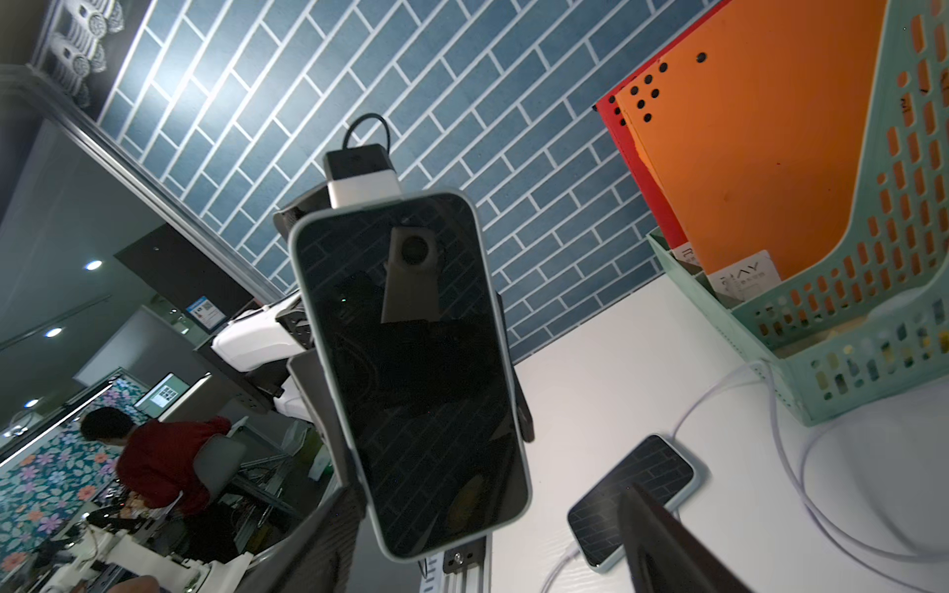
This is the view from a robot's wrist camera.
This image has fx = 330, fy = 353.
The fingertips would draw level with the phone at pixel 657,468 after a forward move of 19.8 cm.
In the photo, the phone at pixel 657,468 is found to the right of the gripper.
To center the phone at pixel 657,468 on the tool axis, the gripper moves 19.8 cm to the right and 22.8 cm down.
